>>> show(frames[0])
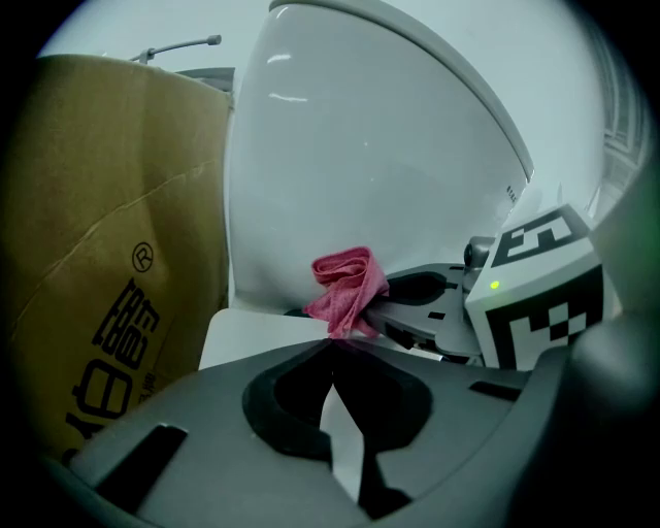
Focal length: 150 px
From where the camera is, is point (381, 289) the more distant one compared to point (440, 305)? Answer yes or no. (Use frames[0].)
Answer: yes
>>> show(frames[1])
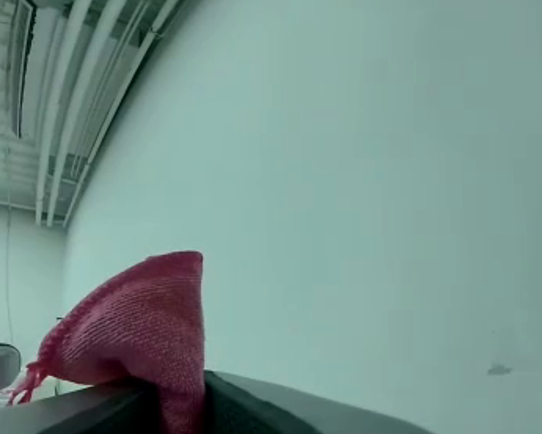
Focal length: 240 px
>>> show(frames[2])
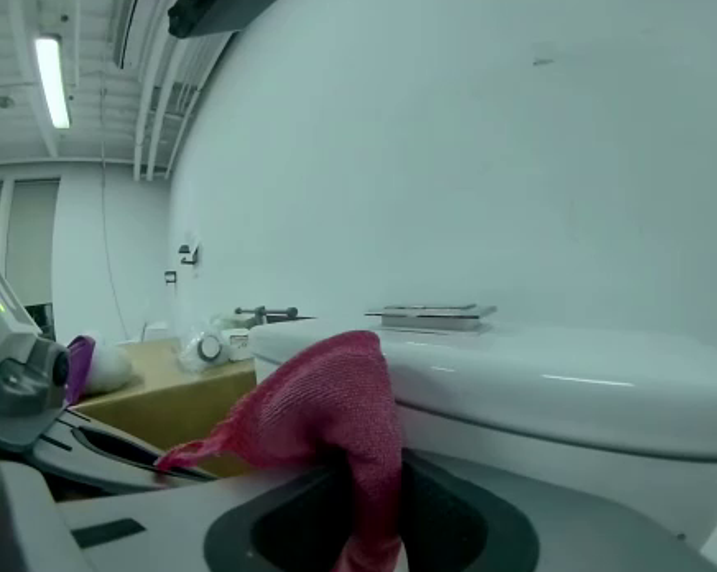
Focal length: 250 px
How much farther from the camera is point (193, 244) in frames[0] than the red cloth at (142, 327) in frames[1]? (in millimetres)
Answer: 137 millimetres
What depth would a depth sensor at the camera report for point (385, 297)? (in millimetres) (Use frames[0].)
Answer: 141 millimetres
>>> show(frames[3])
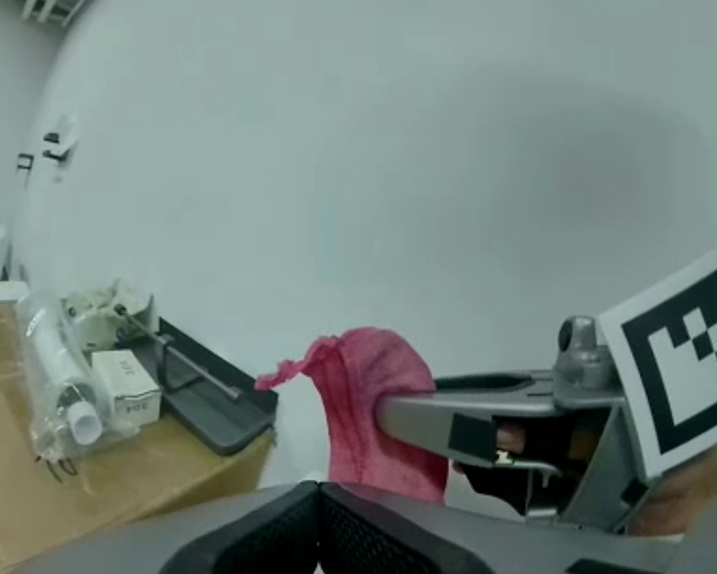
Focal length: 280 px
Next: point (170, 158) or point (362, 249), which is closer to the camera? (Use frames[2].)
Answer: point (362, 249)
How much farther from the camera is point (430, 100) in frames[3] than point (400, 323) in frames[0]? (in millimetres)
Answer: 202 millimetres
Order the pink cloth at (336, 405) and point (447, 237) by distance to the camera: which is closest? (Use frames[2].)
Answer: the pink cloth at (336, 405)
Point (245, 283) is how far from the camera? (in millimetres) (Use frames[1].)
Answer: 421 millimetres
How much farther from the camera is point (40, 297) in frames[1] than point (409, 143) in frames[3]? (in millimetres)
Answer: 1755 millimetres
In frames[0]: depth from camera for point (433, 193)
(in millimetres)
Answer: 126 millimetres
